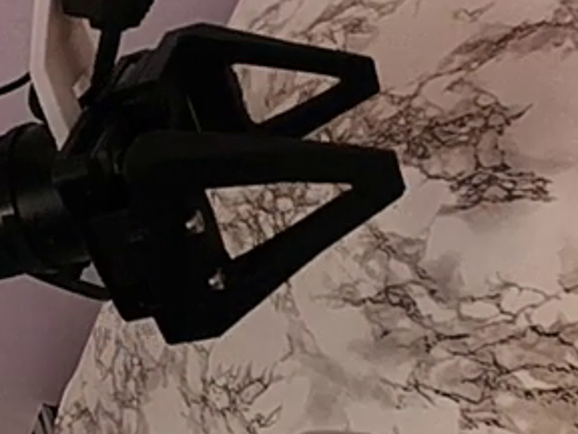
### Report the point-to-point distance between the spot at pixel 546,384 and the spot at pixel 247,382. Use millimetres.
Best guess: 234 mm.

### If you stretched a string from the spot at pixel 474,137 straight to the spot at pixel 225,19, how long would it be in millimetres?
It comes to 572 mm.

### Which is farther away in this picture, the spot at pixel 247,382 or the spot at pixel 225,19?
My answer is the spot at pixel 225,19.

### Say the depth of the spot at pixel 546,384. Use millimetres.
Roughly 262 mm from the viewpoint.

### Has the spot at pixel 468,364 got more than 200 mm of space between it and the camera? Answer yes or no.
yes

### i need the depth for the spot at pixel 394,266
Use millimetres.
Roughly 374 mm.

